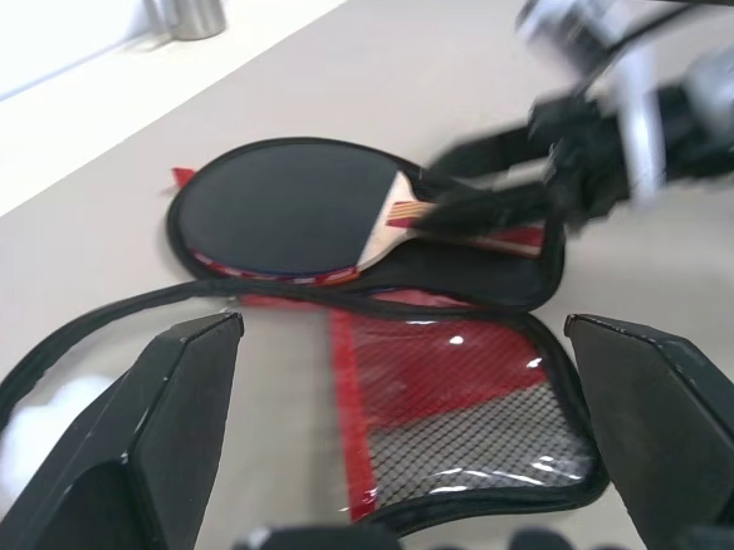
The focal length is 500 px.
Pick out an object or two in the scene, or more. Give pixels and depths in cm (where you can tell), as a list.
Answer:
- case (466,399): 23.7 cm
- table tennis paddle (293,210)

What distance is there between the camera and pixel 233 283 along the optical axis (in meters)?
0.29

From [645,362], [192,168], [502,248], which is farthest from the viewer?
[192,168]

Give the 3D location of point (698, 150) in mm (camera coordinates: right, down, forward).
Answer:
(154, -58, 229)

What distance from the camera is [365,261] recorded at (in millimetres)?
298

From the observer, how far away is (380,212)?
0.33 metres

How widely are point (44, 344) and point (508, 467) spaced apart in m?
0.25

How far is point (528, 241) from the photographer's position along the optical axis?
0.30 metres

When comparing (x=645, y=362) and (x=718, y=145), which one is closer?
(x=645, y=362)

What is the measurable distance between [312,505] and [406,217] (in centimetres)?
17.7

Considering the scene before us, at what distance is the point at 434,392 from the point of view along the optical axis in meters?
0.24

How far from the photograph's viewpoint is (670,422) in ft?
0.23

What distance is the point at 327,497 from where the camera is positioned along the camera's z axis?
21.0 centimetres

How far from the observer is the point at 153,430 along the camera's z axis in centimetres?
6.2

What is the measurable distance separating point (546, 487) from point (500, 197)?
14.5 centimetres

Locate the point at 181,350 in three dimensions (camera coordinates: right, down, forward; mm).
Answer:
(-28, 12, 74)

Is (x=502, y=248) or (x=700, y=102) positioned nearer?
(x=700, y=102)

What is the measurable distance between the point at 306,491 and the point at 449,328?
111mm
